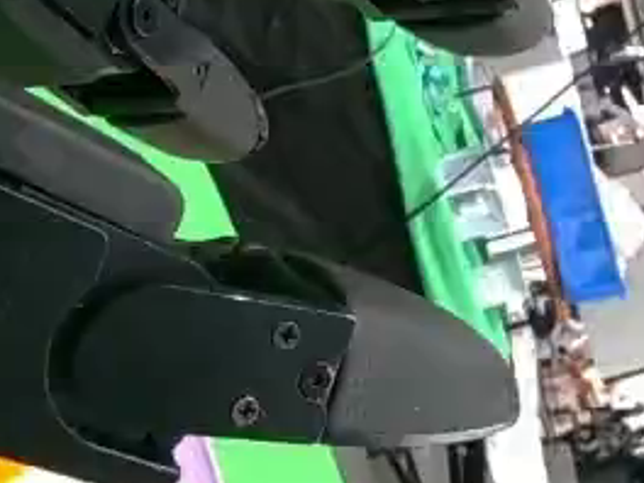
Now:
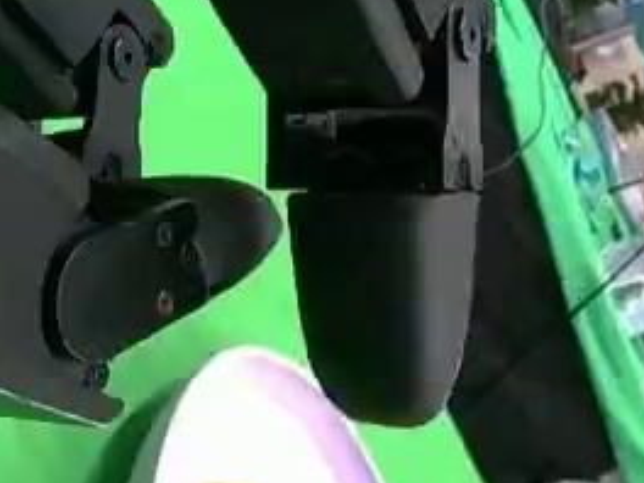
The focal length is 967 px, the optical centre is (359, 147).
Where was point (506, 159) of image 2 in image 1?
[352, 64]
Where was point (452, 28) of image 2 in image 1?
moved
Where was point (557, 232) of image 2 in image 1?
[400, 138]
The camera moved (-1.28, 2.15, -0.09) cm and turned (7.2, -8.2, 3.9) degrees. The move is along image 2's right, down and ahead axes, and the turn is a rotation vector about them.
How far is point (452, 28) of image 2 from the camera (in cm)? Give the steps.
Match in image 1: it moved, so can't triangulate
Estimated depth ≈ 15.2 cm
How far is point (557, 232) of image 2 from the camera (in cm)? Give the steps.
Match in image 1: (400, 138)
Lens distortion: small
Corrected for the turn = (400, 138) rotated by (-7.2, 8.2, -3.9) degrees = (545, 253)
Parallax in y = 253 − 232 = 21 px
Pixels from centre = 253 − 147 = 106 px
Depth = (focal length × move down − pixels from centre × move ahead) ÷ parallax = (967 × 2.15 − 106 × (-0.09)) ÷ 21 = (2079.05 − (-9.54)) ÷ 21 = 2088.59 ÷ 21 = 99.5 cm
